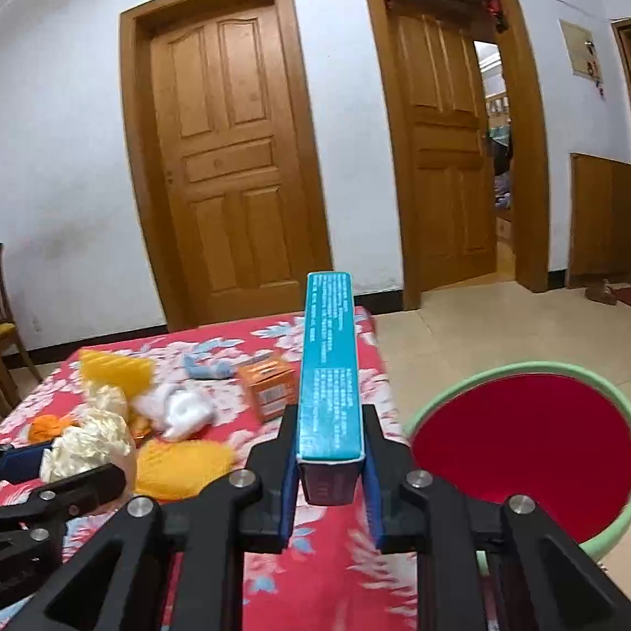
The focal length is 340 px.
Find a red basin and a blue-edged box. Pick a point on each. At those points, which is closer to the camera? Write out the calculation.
Red basin: at (526, 448), depth ~ 34.8 cm
Blue-edged box: at (330, 376), depth ~ 10.8 cm
Depths: 10.8 < 34.8
Answer: blue-edged box
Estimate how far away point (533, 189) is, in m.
1.605
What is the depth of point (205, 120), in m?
1.518
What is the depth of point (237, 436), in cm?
28.5
